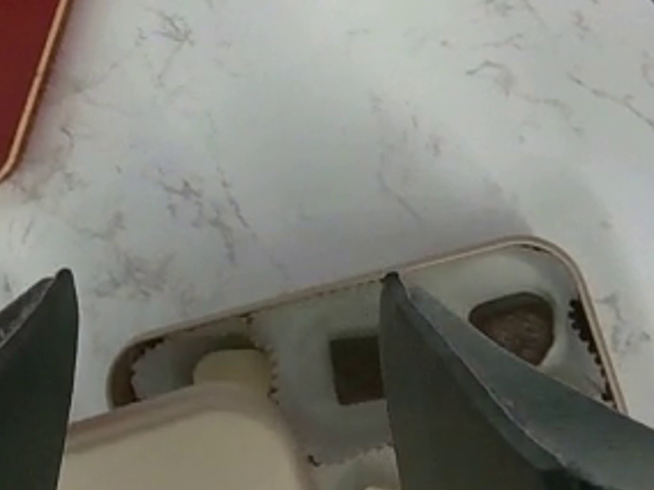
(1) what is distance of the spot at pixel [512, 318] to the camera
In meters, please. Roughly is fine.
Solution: ~0.37 m
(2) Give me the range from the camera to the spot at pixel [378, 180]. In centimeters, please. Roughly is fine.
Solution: ~40 cm
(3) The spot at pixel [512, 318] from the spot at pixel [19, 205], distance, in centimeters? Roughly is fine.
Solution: ~23 cm
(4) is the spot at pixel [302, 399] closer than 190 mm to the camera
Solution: no
